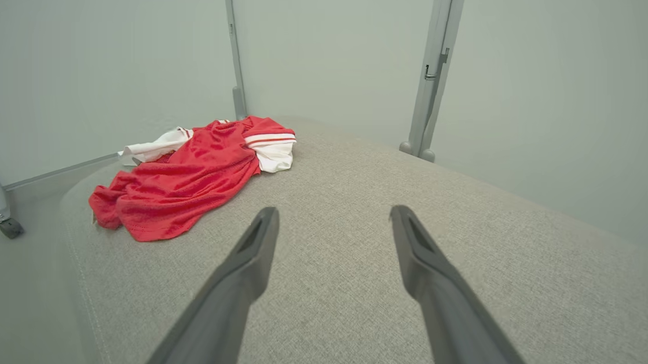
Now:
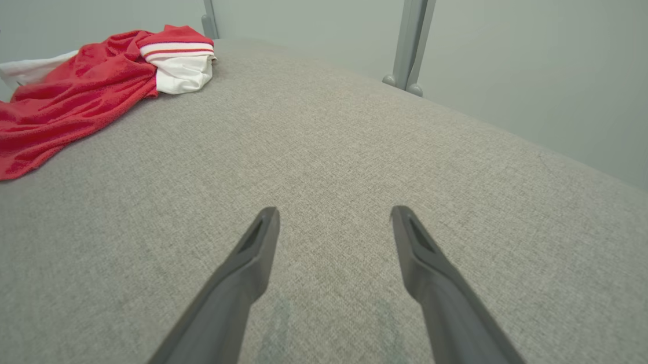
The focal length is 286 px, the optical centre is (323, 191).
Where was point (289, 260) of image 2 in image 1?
[405, 292]
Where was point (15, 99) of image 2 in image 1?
[137, 173]
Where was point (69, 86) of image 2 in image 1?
[201, 168]
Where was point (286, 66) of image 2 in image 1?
[343, 146]
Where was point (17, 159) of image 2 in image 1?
[172, 223]
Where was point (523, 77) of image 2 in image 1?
[521, 147]
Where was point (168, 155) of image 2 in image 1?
[291, 221]
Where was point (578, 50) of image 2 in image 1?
[563, 128]
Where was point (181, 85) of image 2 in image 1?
[277, 166]
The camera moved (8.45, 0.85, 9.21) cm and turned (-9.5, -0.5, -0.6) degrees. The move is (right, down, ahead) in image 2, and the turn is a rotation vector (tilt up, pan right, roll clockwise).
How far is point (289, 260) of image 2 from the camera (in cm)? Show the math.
In image 1: (405, 292)
Lens distortion: small
Without the rotation = (405, 292) rotated by (9.5, 0.5, 0.6) degrees = (403, 242)
Parallax in x = 403 - 289 = 114 px
Pixels from centre = 403 - 323 = 80 px
Depth = (focal length * move right - pixels from centre * move ahead) / parallax = (286 * 8.45 - 80 * 9.21) / 114 = (2416.7 - 736.8) / 114 = 1679.9 / 114 = 14.7 cm
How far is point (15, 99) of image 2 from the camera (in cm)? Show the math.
In image 1: (137, 173)
Lens distortion: too large to triangulate
Estimated depth ≈ 29.0 cm
